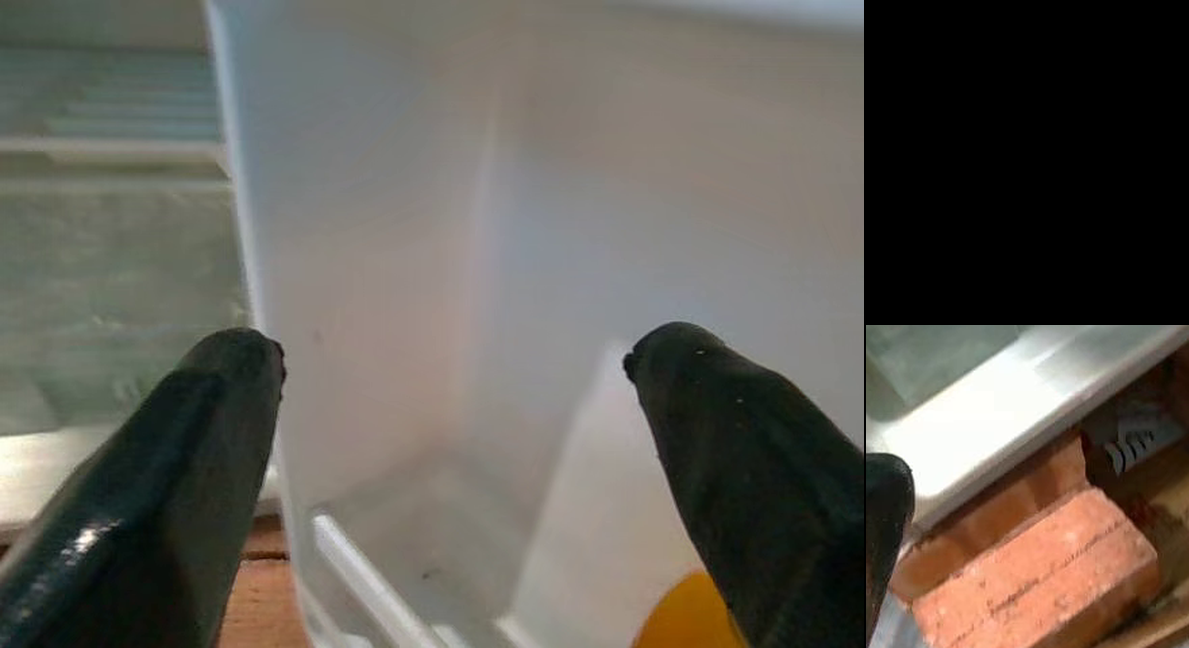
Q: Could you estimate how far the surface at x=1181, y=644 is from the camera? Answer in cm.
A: 52.9 centimeters
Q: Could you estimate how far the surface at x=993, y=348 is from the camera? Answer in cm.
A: 43.5 centimeters
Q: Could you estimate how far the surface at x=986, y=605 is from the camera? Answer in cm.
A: 45.9 centimeters
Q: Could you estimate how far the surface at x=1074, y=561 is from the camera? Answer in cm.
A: 45.9 centimeters
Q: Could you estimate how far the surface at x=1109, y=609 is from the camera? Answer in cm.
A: 47.4 centimeters
